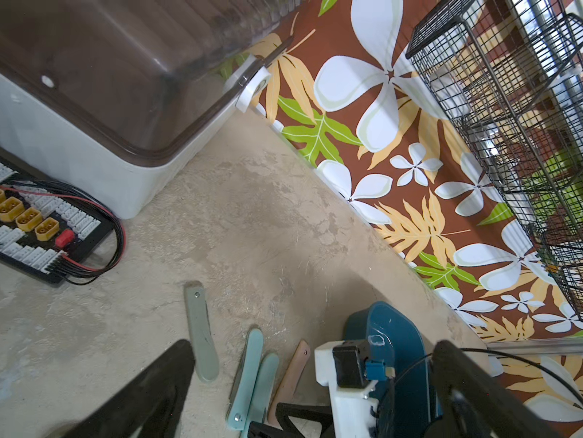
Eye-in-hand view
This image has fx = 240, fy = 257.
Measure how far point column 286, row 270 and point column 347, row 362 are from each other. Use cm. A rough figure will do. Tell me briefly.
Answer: 20 cm or so.
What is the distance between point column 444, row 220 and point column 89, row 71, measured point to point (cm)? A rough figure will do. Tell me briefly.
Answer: Just about 62 cm.
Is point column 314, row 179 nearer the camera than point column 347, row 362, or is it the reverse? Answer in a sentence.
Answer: I'd say point column 347, row 362.
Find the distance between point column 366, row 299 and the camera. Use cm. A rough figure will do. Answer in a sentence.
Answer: It's 48 cm away.
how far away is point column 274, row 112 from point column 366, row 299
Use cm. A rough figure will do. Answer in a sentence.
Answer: The distance is about 41 cm.
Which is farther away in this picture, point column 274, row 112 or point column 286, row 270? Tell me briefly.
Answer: Point column 274, row 112.
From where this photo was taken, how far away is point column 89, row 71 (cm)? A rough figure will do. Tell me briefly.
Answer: 15 cm from the camera.
